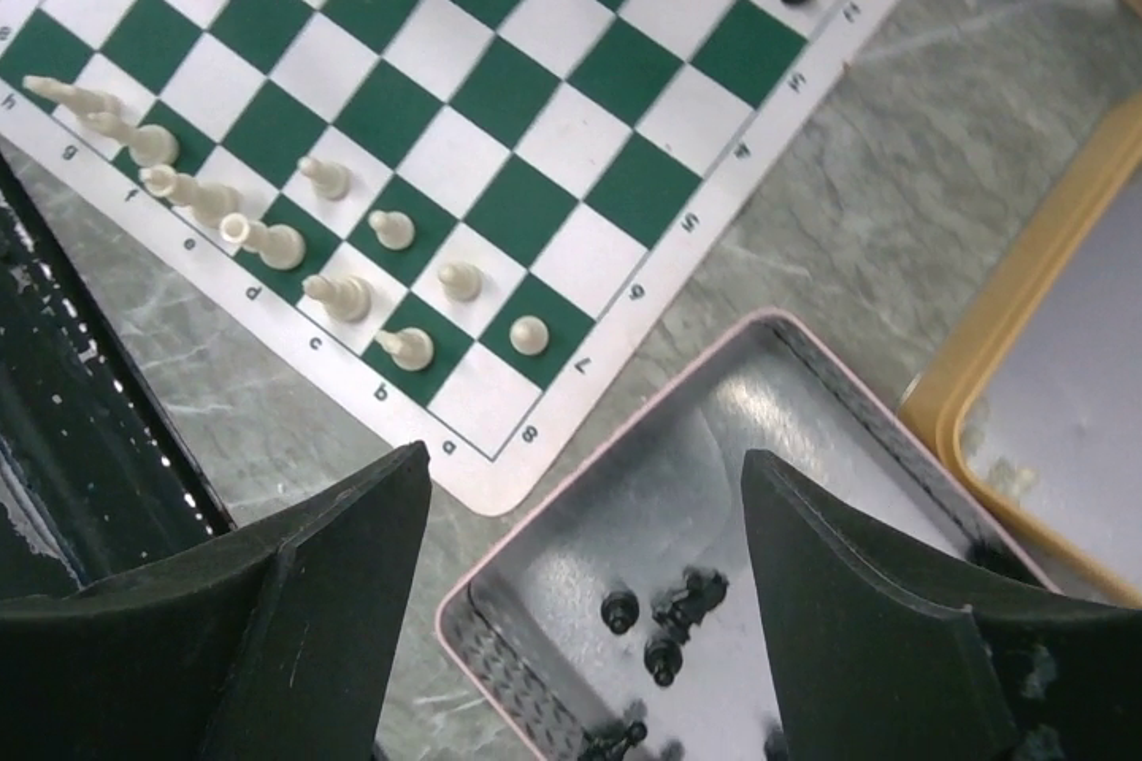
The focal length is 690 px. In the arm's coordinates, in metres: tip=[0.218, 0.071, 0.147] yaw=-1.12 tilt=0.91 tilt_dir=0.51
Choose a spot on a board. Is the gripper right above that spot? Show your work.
Board: at (570, 127)
Where the gripper would land: (617, 437)
Error right in the picture ≈ -0.023 m
Error up in the picture ≈ 0.130 m
Picture right, in the arm's axes = (cos(yaw), sin(yaw)) = (cos(-1.12), sin(-1.12)) = (0.436, -0.900)
Picture up, in the arm's axes = (-sin(yaw), cos(yaw)) = (0.900, 0.436)
Move = error right × picture right + error up × picture up = -0.023 × (0.436, -0.900) + 0.130 × (0.900, 0.436) = (0.107, 0.077) m
New position = tip + move = (0.218, 0.071) + (0.107, 0.077) = (0.325, 0.148) m
Distance to move = √(0.107² + 0.077²) = 0.132 m
Lined up (within 0.02 m)? 0.132 ≥ 0.02, so no
